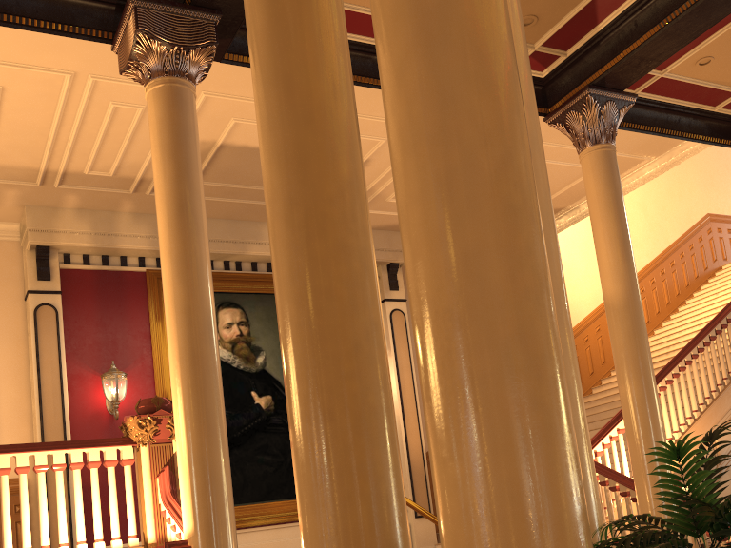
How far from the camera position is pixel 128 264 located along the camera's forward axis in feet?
35.9

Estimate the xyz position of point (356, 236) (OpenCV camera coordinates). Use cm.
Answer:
(-3, -12, 275)

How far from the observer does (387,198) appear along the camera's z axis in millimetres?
11321

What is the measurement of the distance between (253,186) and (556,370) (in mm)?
8857

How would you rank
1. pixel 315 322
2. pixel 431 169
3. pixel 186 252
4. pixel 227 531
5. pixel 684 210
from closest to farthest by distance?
pixel 431 169 < pixel 315 322 < pixel 227 531 < pixel 186 252 < pixel 684 210

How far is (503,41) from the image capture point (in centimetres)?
213

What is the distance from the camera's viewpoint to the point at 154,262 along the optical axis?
11106 mm

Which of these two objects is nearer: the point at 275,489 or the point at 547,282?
the point at 547,282

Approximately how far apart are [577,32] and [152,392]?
6.38 meters

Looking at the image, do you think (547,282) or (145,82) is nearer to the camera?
(547,282)

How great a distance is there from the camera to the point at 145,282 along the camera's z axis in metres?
10.9

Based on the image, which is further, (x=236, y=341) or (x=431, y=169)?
(x=236, y=341)

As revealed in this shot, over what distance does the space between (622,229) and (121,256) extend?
6.27 meters

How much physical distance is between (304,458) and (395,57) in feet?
3.91

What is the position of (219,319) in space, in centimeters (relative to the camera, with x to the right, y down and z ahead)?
(-194, 62, 1119)

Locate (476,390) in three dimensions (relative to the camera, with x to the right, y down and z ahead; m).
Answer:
(0.25, 0.26, 1.82)

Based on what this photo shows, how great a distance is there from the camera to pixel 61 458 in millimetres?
6341

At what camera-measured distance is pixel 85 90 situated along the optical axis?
807cm

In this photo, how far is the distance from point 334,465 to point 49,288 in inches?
339

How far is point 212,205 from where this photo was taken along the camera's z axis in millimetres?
10826

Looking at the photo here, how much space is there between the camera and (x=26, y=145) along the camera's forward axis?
29.1 feet

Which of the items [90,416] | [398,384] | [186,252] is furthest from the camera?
[398,384]

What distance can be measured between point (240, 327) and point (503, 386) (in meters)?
9.69
